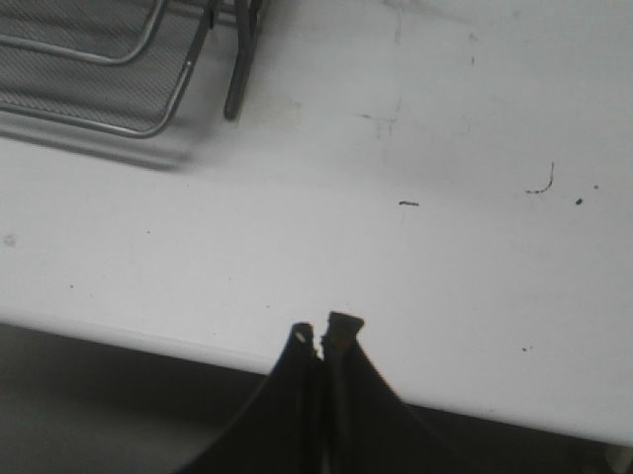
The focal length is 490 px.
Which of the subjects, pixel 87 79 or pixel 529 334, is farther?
pixel 87 79

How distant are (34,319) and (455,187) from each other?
1.018 ft

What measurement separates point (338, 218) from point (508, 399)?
16.4cm

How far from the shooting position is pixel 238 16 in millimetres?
368

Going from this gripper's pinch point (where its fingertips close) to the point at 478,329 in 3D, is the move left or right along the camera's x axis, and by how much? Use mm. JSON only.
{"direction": "right", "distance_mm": 109}

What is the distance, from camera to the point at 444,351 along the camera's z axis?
326 mm

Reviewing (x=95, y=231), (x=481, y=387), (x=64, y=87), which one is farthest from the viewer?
(x=64, y=87)

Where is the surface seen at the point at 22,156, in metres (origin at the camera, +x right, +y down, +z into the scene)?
(-0.217, -0.052, 0.367)

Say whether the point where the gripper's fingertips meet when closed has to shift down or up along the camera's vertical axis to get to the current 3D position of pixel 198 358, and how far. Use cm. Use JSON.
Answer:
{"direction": "down", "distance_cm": 5.6}

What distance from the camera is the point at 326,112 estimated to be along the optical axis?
1.295 feet

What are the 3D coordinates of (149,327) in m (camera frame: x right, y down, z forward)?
(-0.108, 0.067, 0.324)

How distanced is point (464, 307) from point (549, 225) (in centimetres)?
9.4

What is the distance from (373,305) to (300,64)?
8.34 inches

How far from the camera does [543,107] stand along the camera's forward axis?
40.4cm

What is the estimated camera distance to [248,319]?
329mm

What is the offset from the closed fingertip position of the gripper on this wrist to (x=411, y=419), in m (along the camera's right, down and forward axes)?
(0.012, -0.003, -0.043)

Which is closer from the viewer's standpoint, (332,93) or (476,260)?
(476,260)

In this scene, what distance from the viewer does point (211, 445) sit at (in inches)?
2.70

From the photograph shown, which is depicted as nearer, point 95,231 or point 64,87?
point 95,231

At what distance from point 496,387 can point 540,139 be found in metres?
0.199

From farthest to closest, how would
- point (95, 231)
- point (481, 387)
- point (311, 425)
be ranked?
1. point (95, 231)
2. point (481, 387)
3. point (311, 425)

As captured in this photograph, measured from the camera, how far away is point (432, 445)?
0.066 meters

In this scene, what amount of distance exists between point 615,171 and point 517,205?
0.088m

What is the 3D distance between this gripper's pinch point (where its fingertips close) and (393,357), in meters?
0.219

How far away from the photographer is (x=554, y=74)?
16.39 inches

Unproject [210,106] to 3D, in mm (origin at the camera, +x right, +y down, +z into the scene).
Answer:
(-83, -96, 391)

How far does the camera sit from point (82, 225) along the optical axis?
34.8cm
